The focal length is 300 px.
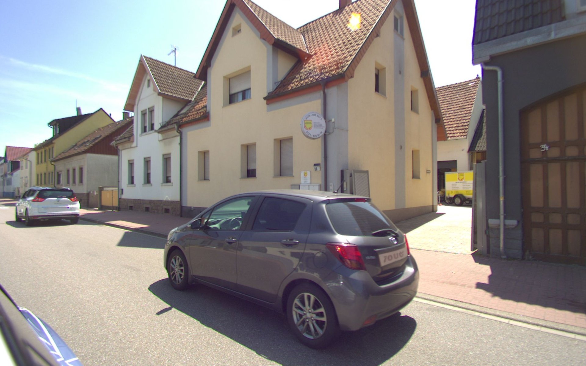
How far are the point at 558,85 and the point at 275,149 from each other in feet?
25.0

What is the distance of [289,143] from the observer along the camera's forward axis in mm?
10851

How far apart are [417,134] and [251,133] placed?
300 inches

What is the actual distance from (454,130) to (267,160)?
54.3 ft

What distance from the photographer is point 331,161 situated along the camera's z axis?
915 cm

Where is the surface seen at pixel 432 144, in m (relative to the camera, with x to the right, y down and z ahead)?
(7.25, -1.85, 15.34)

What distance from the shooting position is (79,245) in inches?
326

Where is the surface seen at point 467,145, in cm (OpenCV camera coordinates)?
(1247, -245, 2122)

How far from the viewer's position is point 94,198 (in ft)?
81.3

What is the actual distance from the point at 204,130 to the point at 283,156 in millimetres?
4722

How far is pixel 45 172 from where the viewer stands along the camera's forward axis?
3696 cm

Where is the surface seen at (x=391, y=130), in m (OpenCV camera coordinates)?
(3.98, -1.92, 11.81)

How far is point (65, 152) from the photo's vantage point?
32.7 meters

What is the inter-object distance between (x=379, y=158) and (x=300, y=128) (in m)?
3.22

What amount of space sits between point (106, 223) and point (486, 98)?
1449 cm

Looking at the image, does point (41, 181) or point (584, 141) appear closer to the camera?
point (584, 141)

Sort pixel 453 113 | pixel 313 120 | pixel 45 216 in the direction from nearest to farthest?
1. pixel 313 120
2. pixel 45 216
3. pixel 453 113

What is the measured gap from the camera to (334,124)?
908 centimetres

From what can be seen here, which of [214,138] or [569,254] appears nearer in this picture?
[569,254]

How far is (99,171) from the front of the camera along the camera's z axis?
26637mm

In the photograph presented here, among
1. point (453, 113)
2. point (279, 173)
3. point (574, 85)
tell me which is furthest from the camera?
point (453, 113)

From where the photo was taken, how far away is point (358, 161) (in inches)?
391

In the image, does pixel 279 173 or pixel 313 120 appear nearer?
pixel 313 120
